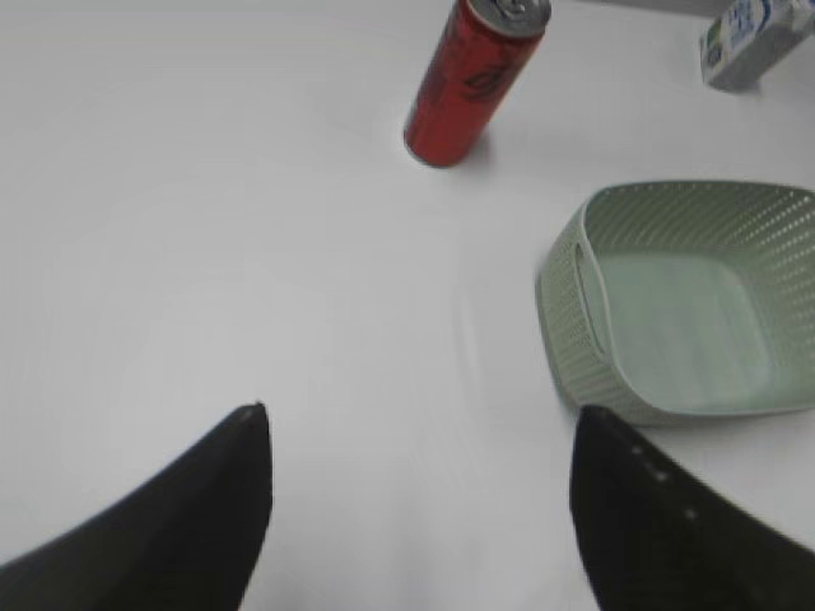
- The red drink can at (490, 37) is to the right of the end effector, true? Yes or no?
- yes
- With 200 millimeters more along my pointing direction, would I still be short of the red drink can at (490, 37)? Yes or no?
- yes
- Vertically, in the tool's frame, how far is it from the tool tip's line to the red drink can at (490, 37)? Roughly is fine.
- 81 millimeters up
